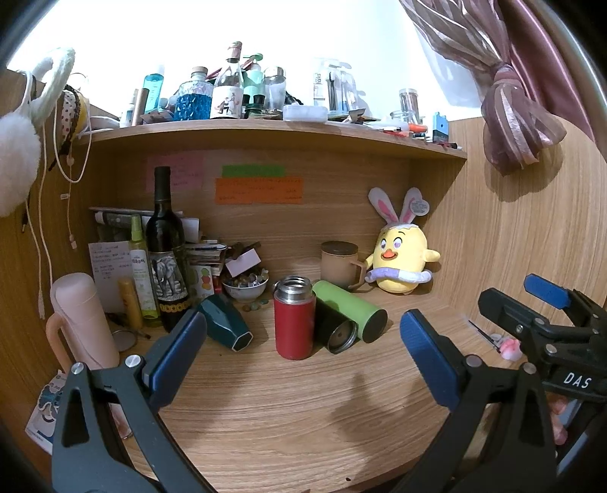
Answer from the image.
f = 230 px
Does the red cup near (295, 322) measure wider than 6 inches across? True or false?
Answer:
false
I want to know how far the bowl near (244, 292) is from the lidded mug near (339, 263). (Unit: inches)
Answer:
8.7 inches
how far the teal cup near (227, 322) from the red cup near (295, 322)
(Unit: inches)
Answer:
4.4 inches
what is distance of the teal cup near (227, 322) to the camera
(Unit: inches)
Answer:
13.4 inches
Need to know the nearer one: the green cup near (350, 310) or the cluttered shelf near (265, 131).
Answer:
the cluttered shelf
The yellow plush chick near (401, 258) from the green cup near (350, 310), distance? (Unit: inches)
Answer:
8.3 inches
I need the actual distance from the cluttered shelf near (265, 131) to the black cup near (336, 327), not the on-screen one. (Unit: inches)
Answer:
12.3 inches
